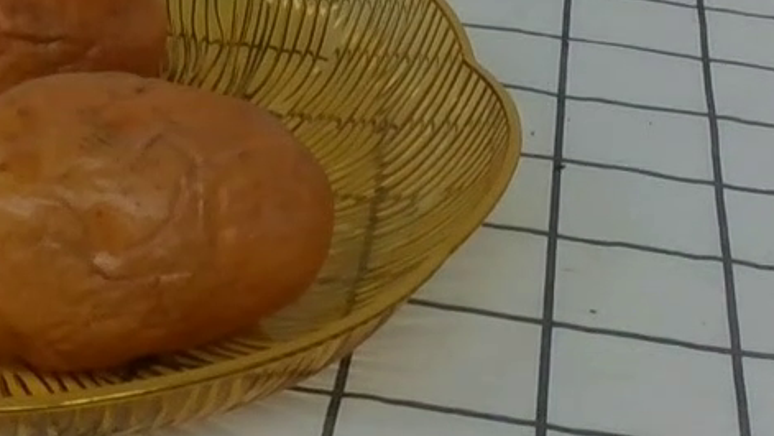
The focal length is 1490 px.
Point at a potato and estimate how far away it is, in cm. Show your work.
Location: (120, 234)
Opposite edges: (110, 73), (126, 362)
Apparent size = sqrt((126 - 110)^2 + (362 - 73)^2) = 289 px
Real size: about 6.5 cm
Depth = focal length * real size / apparent size = 1490 * 6.5 / 289 = 33.5 cm
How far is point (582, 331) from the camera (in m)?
0.383
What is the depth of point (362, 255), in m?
0.391
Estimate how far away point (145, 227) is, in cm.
31.5
